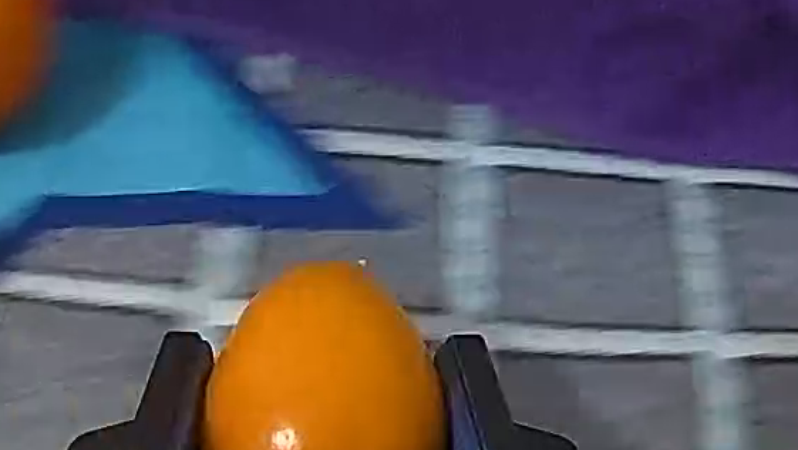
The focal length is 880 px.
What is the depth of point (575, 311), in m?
0.142
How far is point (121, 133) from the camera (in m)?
0.171
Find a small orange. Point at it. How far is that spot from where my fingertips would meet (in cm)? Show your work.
Where the fingertips would meet: at (329, 379), depth ~ 12.9 cm
Small orange: at (322, 436), depth ~ 9.3 cm
Ahead = object depth - fingertip depth = 9.3 - 12.9 = -3.6 cm
Right of the fingertips ~ -0.1 cm
Down from the fingertips ~ -0.4 cm
Total distance = sqrt(ahead**2 + right**2 + down**2) = sqrt((-3.6)**2 + (-0.1)**2 + (-0.4)**2) = 3.6 cm
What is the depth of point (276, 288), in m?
0.113
